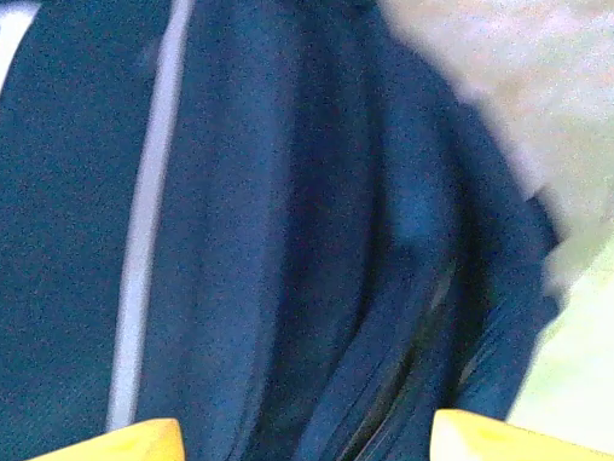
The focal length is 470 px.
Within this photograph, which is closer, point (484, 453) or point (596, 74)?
point (484, 453)

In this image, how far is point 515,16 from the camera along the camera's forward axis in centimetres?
24.2

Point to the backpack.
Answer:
(270, 203)

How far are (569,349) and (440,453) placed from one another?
146 millimetres

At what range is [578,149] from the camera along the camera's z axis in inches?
8.57

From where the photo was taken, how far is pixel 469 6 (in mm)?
252

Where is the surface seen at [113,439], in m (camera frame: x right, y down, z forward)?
(-0.034, 0.036, 0.079)

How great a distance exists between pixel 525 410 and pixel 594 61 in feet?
0.536

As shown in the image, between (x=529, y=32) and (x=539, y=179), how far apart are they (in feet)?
0.251

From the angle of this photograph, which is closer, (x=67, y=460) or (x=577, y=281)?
(x=67, y=460)

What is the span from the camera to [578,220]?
21.1 centimetres

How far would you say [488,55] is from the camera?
0.794ft

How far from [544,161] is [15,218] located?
24.4cm

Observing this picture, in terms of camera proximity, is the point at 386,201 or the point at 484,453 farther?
the point at 386,201

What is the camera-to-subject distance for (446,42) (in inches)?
9.90

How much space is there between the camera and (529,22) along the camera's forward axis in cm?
23.9

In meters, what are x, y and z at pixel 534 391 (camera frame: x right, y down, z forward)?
(0.098, 0.069, 0.201)

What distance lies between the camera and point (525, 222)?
0.575 ft
